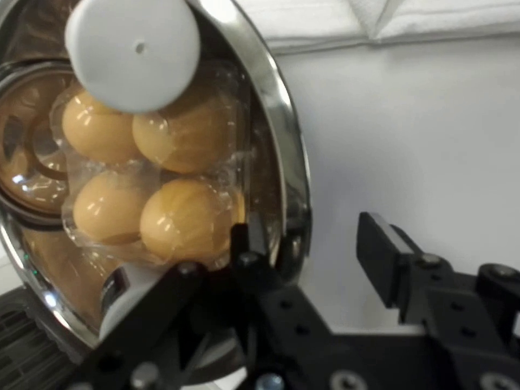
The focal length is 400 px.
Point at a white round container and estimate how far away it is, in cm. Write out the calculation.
Pixel: (134, 54)
Edges: (69, 56), (199, 56)
Size in pixels = 199 - 69 = 130 px
True size ~ 4.5 cm
Depth = focal length * true size / size in pixels = 400 * 4.5 / 130 = 13.8 cm
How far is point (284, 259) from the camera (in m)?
0.159
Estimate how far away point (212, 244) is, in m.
0.186
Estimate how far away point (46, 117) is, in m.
0.217
